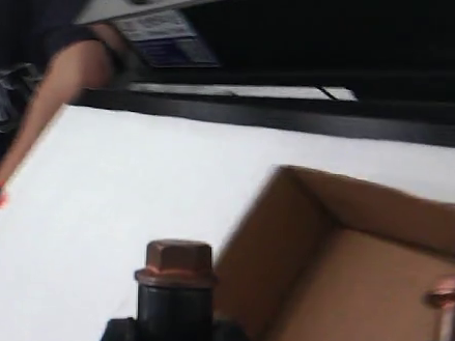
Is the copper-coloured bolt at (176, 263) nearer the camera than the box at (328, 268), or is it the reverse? copper-coloured bolt
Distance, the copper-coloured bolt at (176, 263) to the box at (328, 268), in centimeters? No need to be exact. 17
